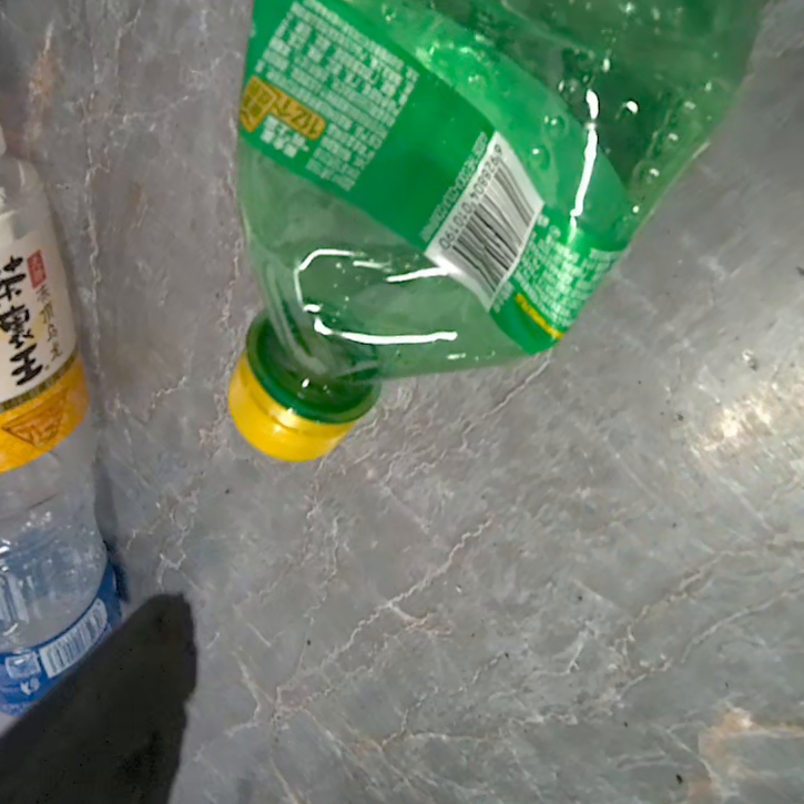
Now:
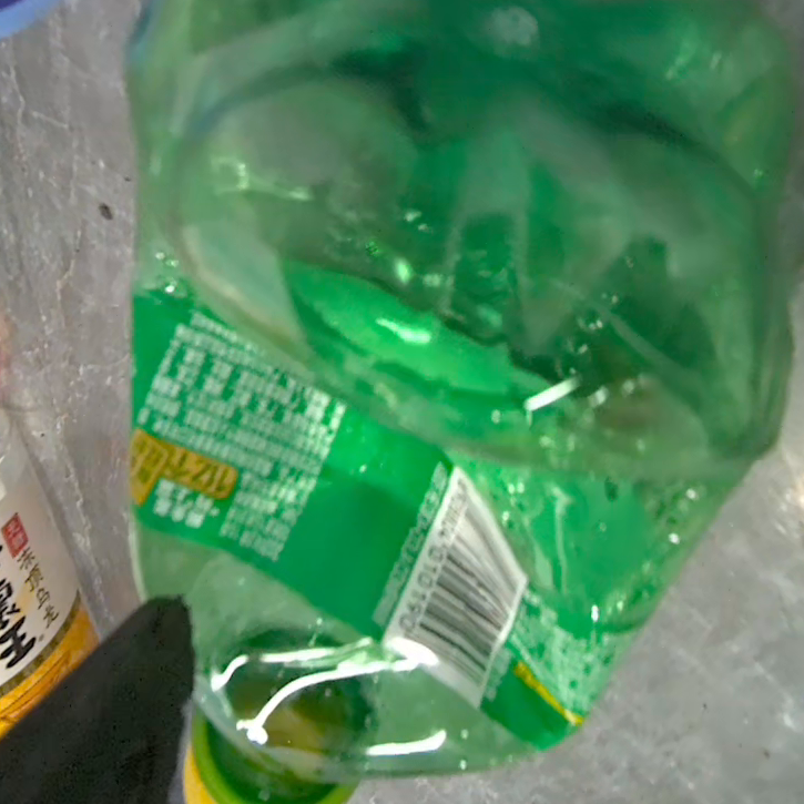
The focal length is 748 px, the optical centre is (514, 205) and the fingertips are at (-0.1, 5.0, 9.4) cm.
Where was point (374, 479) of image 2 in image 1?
[428, 145]
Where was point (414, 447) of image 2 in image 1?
[465, 118]
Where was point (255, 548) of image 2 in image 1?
[333, 181]
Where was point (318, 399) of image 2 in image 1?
[393, 78]
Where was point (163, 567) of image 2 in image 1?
[256, 191]
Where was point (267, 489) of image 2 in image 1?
[346, 140]
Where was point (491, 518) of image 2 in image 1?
[519, 166]
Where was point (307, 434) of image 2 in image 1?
[380, 106]
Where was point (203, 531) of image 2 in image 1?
[295, 162]
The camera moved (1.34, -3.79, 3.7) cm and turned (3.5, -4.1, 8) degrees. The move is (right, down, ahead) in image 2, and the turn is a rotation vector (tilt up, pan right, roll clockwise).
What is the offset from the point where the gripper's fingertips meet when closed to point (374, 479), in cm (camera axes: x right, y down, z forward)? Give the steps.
In image 1: (428, 145)
Lens distortion: small, but non-square pixels can throw off triangulation
Estimated depth ≈ 10.5 cm
Right of the camera ≈ -2.0 cm
Down from the camera ≈ 3.6 cm
Offset = (right, down, depth) - fingertips = (-2.0, 3.6, 10.5) - (-0.1, 5.0, 9.4) = (-1.9, -1.4, 1.1) cm
If I closed now, would that point be between the fingertips? no
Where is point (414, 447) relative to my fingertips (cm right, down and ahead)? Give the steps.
In image 1: (465, 118)
Lens distortion: small
Corrected for the turn = (465, 118) rotated by (-3.5, 4.1, -8) degrees = (510, 168)
Disparity in y = 168 - 447 = -279 px
Pixels from centre = 168 - 205 = -37 px
Depth = (focal length × move down - pixels from centre × move ahead) / disparity = (748 × (-3.79) - (-37) × 3.7) / (-279) = (-2834.92 - (-136.9)) / (-279) = -2698.02 / (-279) = 9.7 cm
Right of the camera ≈ -1.3 cm
Down from the camera ≈ 2.9 cm
Offset = (right, down, depth) - fingertips = (-1.3, 2.9, 9.7) - (-0.1, 5.0, 9.4) = (-1.2, -2.1, 0.3) cm
If I closed now, would that point be between the fingertips? maybe
